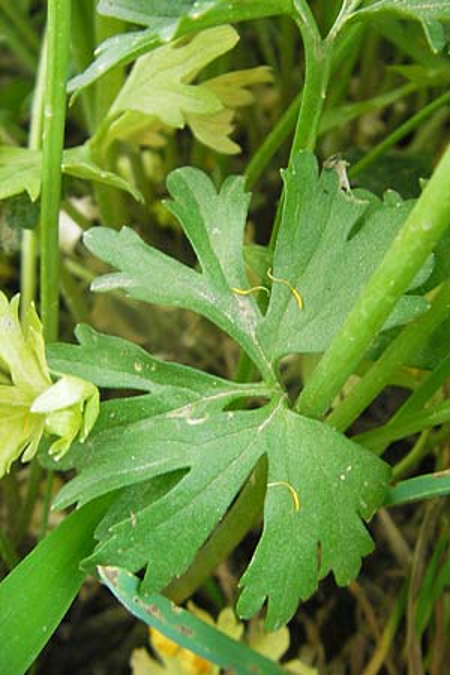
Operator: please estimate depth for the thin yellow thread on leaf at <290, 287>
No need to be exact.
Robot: Roughly 10 in.
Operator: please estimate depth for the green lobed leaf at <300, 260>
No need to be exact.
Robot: Roughly 10 in.
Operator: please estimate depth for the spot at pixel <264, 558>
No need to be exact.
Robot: Roughly 9 in.
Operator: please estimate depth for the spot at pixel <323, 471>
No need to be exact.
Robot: Roughly 9 in.
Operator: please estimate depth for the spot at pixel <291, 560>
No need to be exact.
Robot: Roughly 9 in.
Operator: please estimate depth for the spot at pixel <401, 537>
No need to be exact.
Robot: Roughly 13 in.
